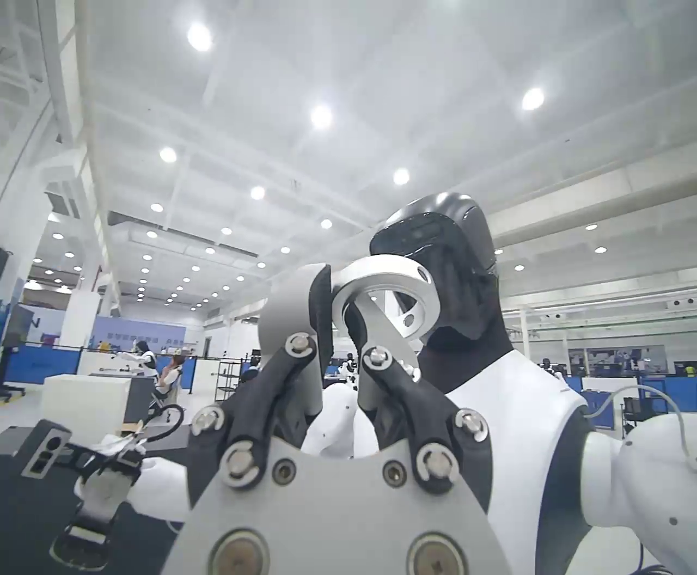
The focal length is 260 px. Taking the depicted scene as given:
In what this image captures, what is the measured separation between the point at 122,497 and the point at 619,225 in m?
5.758

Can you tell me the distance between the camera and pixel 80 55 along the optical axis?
8.657 feet

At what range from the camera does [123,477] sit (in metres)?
0.311

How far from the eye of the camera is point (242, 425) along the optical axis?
68 millimetres

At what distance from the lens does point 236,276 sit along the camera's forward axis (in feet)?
23.482

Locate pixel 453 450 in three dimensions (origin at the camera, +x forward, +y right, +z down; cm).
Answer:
(6.8, 3.1, 4.3)

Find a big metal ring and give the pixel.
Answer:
(375, 271)

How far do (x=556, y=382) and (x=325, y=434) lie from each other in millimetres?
390

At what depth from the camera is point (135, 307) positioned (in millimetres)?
7035

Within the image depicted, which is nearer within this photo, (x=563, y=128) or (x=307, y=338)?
(x=307, y=338)

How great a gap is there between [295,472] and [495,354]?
1.267 ft

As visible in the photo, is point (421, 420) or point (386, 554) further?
point (421, 420)

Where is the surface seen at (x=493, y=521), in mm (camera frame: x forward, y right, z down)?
(235, 149, 224)

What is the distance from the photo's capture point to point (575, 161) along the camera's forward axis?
3.508 meters

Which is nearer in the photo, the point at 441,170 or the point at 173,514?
the point at 173,514

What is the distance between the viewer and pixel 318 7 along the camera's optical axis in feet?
7.608

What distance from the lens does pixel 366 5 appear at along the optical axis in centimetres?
227.4

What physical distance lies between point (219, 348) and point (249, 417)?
756.8 cm
